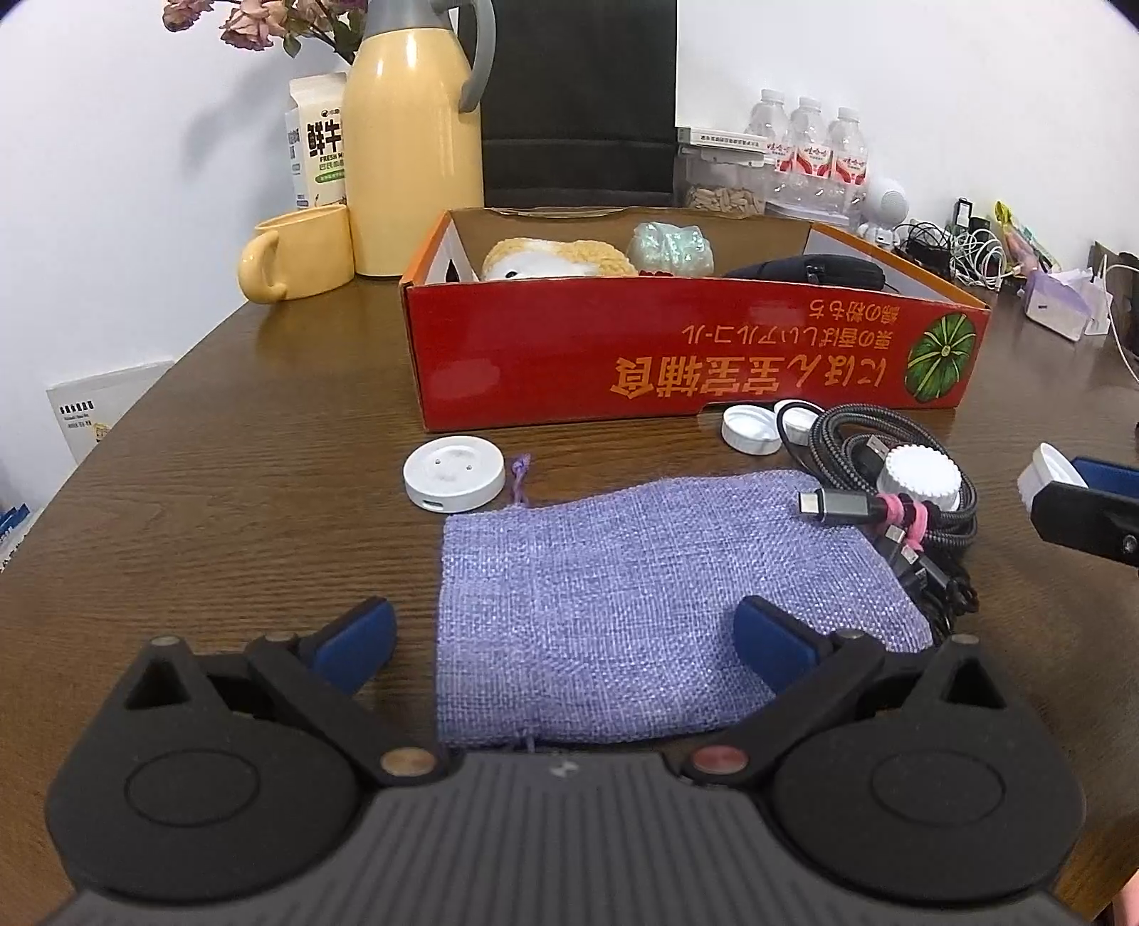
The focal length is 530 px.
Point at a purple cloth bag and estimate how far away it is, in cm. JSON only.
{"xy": [627, 606], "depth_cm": 15.3}
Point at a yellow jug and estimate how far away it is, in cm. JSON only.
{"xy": [413, 143], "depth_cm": 39.7}
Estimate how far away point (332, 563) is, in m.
0.179
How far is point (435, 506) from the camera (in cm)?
19.7
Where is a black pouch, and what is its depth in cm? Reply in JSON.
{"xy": [812, 271], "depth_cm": 28.7}
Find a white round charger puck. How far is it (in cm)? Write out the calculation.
Location: (453, 473)
Endpoints: (403, 480), (505, 469)
Apparent span = sqrt((505 - 403)^2 + (480 - 469)^2) = 103 px
Physical span: about 4.0 cm
Depth = focal length * physical span / apparent span = 530 * 4.0 / 103 = 20.6 cm
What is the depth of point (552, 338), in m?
0.219
